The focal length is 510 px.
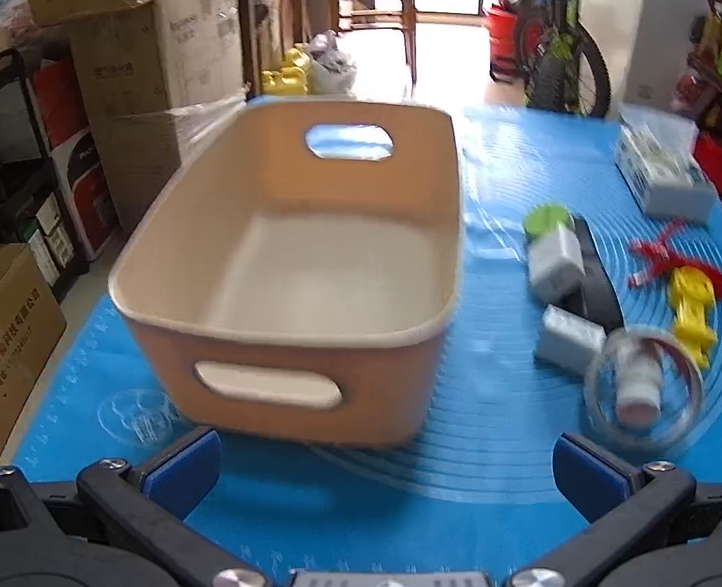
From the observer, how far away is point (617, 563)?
6.0 centimetres

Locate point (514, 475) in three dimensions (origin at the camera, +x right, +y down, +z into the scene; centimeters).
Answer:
(9.7, 11.5, 30.0)

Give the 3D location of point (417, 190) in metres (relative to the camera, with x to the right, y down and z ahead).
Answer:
(0.054, -0.100, 0.486)

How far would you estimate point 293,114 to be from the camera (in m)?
0.463

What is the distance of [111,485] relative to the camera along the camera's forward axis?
8.1 cm

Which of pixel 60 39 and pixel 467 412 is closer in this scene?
pixel 467 412

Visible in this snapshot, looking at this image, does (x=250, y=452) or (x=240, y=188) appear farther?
(x=240, y=188)

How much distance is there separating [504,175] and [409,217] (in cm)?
15.7

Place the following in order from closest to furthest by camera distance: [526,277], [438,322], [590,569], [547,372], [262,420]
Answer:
1. [590,569]
2. [438,322]
3. [262,420]
4. [547,372]
5. [526,277]

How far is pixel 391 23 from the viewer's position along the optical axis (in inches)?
81.81

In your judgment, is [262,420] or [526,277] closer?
[262,420]

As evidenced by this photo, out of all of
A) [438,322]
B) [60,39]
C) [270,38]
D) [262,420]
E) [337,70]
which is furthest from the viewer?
[337,70]

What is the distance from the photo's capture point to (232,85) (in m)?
1.242

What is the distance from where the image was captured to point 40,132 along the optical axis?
3.066ft

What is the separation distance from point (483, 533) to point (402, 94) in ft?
6.365

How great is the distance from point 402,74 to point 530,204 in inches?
71.89

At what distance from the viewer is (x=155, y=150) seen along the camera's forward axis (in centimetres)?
106.2

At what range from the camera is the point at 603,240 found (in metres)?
0.479

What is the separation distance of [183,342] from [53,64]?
1.031 metres

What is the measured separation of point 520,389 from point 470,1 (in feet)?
10.567

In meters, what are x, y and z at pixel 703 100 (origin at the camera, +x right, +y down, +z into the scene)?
(0.925, -0.541, 1.092)

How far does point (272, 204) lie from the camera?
509 millimetres

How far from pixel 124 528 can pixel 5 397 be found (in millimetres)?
1004
